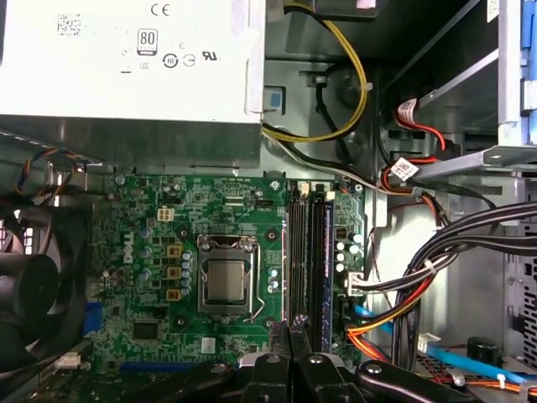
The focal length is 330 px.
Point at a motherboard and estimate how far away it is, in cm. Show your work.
Position in the image: (205, 260)
Opposite edges: (97, 273), (347, 277)
Size in the image = √((347 - 97)² + (277 - 273)²) = 250 px
Real size ≈ 21.0 cm
Distance = focal length × real size / size in the image = 330 × 21.0 / 250 = 27.7 cm
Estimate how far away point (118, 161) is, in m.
0.276
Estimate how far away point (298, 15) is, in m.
0.229
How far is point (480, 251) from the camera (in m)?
0.313
